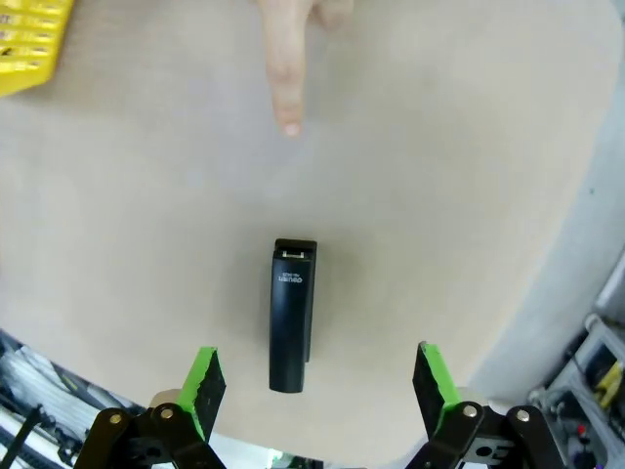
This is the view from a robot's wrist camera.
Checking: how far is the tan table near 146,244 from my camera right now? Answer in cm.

31.8cm, roughly.

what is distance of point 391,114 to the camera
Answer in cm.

Point 391,114 sits about 23.6cm away.

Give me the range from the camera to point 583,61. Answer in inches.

Depth: 7.3in.

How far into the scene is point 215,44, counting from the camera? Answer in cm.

23.2cm.

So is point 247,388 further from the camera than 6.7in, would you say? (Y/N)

Y

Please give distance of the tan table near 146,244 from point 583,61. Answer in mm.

Around 414mm, point to point.

